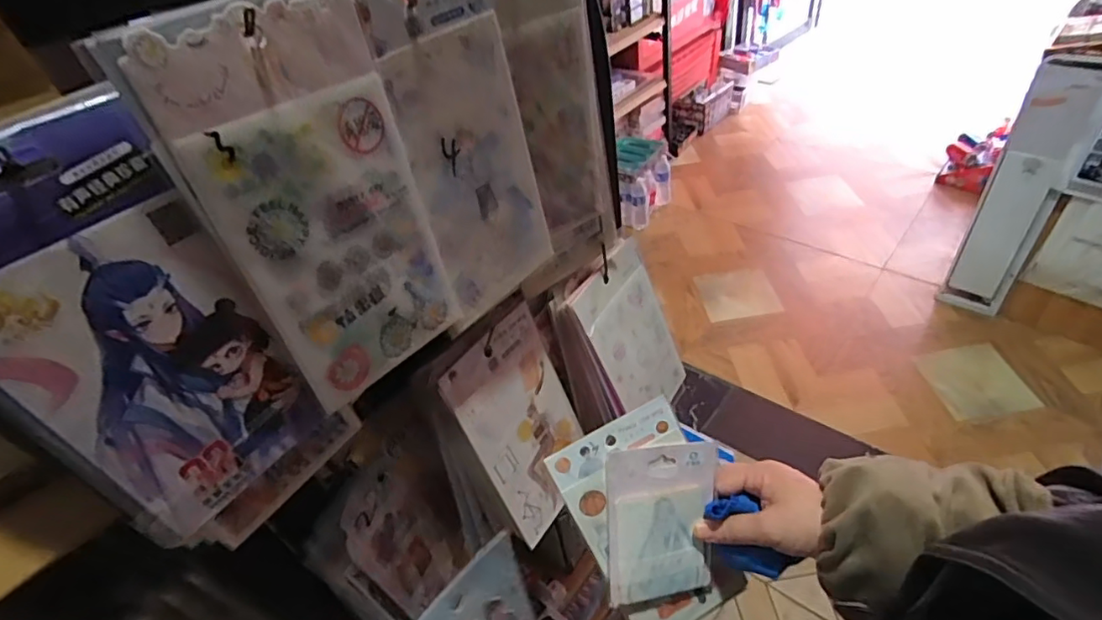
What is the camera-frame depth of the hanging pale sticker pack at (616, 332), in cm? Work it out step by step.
Edge pixels: (623, 241), (673, 403)
True size parallel to the image plane ≈ 16.0 cm
Apparent size = √((673 - 623)² + (403 - 241)²) = 170 px
Focal length ≈ 570 px
Depth = focal length · true size / apparent size = 570 · 16.0 / 170 = 53.6 cm
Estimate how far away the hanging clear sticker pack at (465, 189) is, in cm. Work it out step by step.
Edge pixels: (430, 33), (508, 297)
True size parallel to the image plane ≈ 16.5 cm
Apparent size = √((508 - 430)² + (297 - 33)²) = 275 px
Depth = focal length · true size / apparent size = 570 · 16.5 / 275 = 34.2 cm
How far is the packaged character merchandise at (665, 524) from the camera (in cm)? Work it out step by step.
Edge pixels: (660, 442), (659, 604)
True size parallel to the image plane ≈ 12.4 cm
Apparent size = √((660 - 659)² + (604 - 442)²) = 162 px
Depth = focal length · true size / apparent size = 570 · 12.4 / 162 = 43.6 cm
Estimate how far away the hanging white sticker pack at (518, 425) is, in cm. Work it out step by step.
Edge pixels: (520, 303), (534, 548)
True size parallel to the image plane ≈ 20.0 cm
Apparent size = √((534 - 520)² + (548 - 303)²) = 245 px
Depth = focal length · true size / apparent size = 570 · 20.0 / 245 = 46.5 cm
